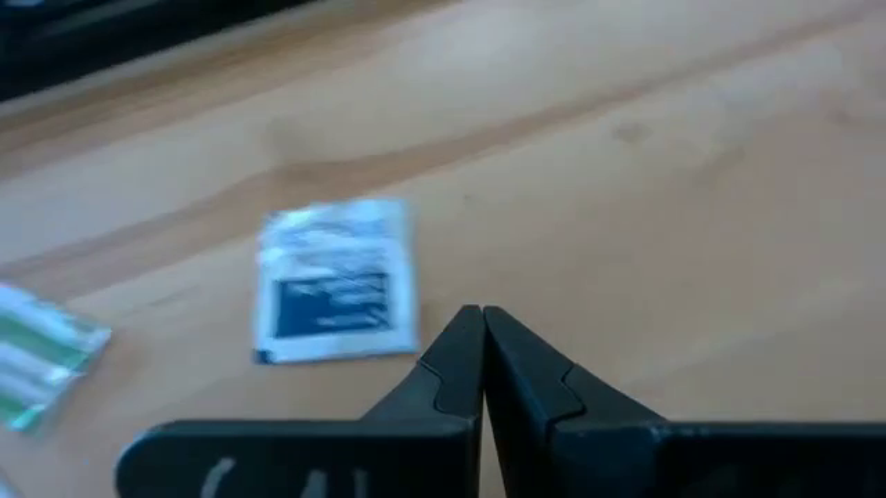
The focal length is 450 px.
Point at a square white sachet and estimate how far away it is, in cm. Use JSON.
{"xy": [337, 282], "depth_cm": 14.3}
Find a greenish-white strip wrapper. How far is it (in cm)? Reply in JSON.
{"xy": [35, 356], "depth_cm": 14.0}
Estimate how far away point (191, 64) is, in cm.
18.0
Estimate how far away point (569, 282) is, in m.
0.139
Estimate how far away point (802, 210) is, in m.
0.143
